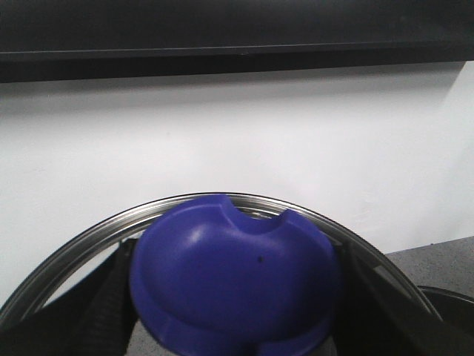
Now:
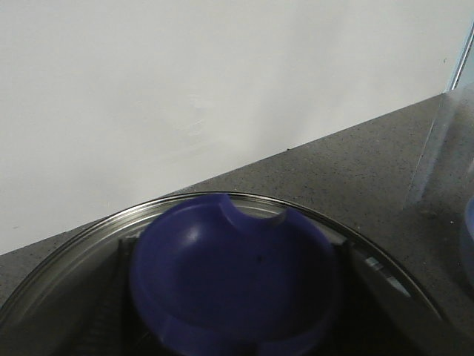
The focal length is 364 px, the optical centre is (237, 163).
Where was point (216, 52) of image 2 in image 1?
[390, 163]
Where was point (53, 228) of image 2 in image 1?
hidden
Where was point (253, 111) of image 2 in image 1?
[409, 209]
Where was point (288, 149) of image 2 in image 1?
[432, 244]
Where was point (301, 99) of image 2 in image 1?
[451, 204]
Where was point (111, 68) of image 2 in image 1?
[318, 171]
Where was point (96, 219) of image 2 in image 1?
hidden
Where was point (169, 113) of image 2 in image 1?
[346, 204]
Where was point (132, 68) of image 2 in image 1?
[330, 171]
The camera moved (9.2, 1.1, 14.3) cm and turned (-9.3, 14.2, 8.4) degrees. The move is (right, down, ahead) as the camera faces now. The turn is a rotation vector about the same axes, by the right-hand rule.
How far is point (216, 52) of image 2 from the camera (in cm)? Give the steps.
In image 1: (390, 163)
Lens distortion: small
Without the rotation = (390, 163) rotated by (9.3, -14.2, -8.4) degrees = (288, 90)
Parallax in x = 288 − 216 = 72 px
Pixels from centre = 288 − 237 = 51 px
Depth = (focal length × move right − pixels from centre × move ahead) / parallax = (364 × 9.2 − 51 × 14.3) / 72 = (3348.8 − 729.3) / 72 = 2619.5 / 72 = 36.4 cm
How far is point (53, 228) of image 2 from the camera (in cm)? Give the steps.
In image 1: hidden, so can't triangulate
Estimated depth ≈ 36.8 cm
